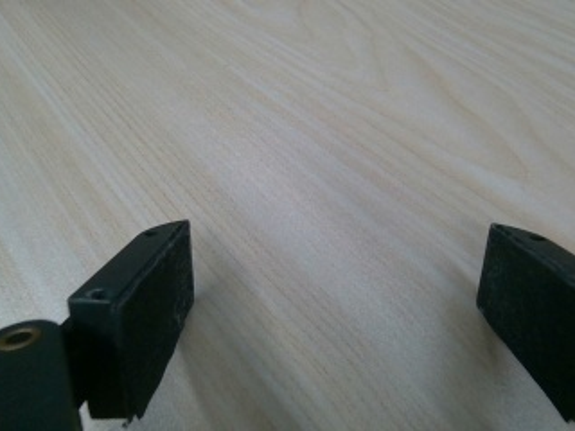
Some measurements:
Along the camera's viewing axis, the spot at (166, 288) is 70 millimeters out.
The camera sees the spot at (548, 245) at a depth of 75 millimeters.
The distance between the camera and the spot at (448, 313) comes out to 100 millimeters.
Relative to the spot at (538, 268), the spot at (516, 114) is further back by 64 millimeters.
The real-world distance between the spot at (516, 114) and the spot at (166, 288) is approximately 130 millimeters.
